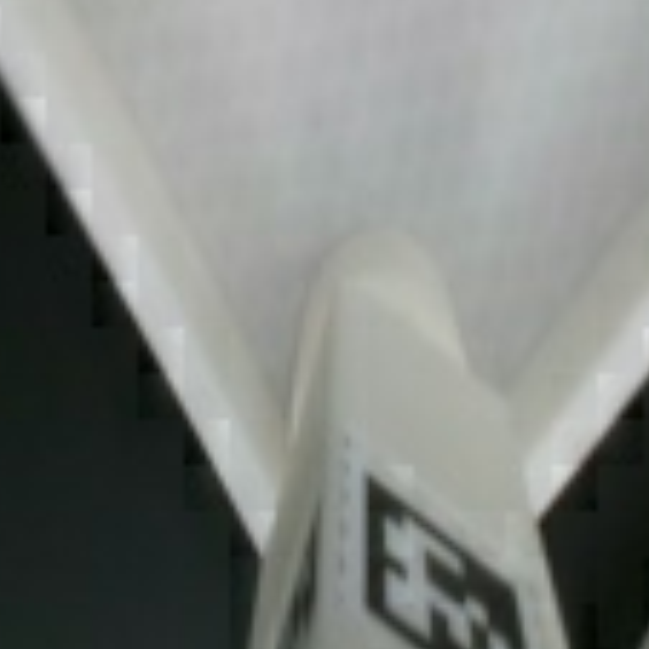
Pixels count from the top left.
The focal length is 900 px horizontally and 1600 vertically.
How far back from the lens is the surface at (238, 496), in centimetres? 16.9 cm
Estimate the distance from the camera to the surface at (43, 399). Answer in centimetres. 19.7 cm
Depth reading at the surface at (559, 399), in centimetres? 16.8 cm
